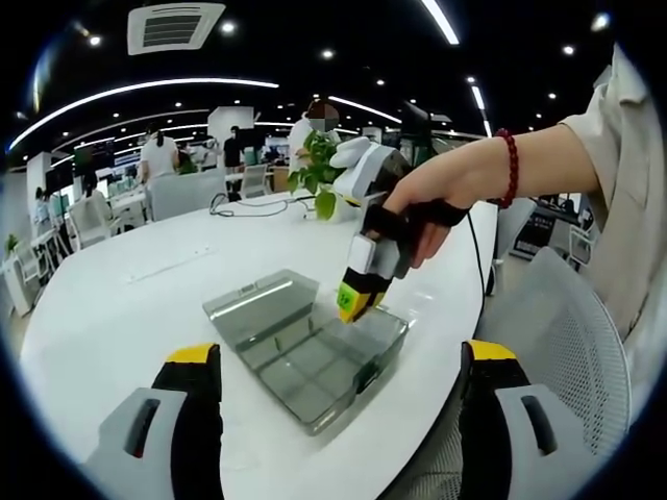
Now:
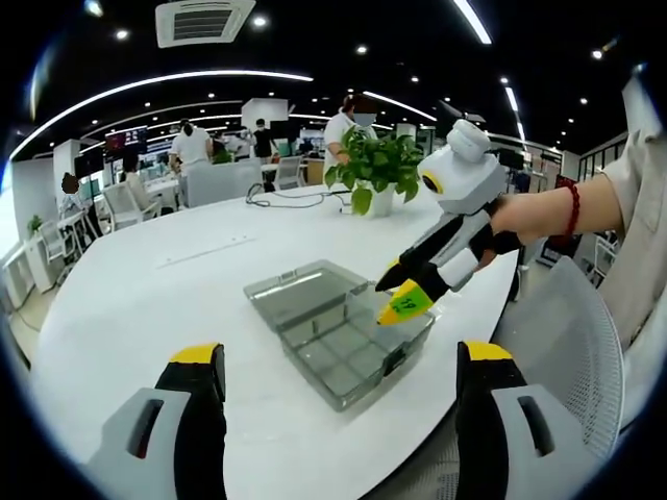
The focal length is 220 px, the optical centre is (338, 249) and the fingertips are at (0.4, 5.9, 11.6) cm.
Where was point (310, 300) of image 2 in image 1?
[272, 314]
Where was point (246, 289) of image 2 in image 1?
[205, 305]
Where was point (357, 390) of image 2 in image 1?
[329, 412]
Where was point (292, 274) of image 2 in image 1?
[253, 287]
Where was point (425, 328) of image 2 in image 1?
[400, 336]
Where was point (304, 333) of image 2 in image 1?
[267, 352]
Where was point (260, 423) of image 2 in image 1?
[227, 452]
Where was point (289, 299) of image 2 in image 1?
[250, 314]
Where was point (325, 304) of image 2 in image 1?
[289, 317]
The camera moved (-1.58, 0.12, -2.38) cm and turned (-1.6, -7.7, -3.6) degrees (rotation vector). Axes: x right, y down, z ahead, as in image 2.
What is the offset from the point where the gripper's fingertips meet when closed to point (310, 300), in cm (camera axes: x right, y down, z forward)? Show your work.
Same point in image 1: (272, 314)
Lens distortion: too large to triangulate
Depth by eye ≈ 30.1 cm
Right of the camera ≈ -4.0 cm
Down from the camera ≈ 7.2 cm
Offset = (right, down, depth) - fingertips = (-4.0, 7.2, 30.1) - (0.4, 5.9, 11.6) = (-4.4, 1.3, 18.5) cm
Would the fingertips close on that exact spot? no
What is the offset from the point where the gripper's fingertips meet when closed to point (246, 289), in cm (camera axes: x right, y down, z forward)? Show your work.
Same point in image 1: (205, 305)
Lens distortion: too large to triangulate
Depth by eye ≈ 31.3 cm
Right of the camera ≈ -14.2 cm
Down from the camera ≈ 6.1 cm
Offset = (right, down, depth) - fingertips = (-14.2, 6.1, 31.3) - (0.4, 5.9, 11.6) = (-14.6, 0.2, 19.7) cm
Would the fingertips close on that exact spot? no
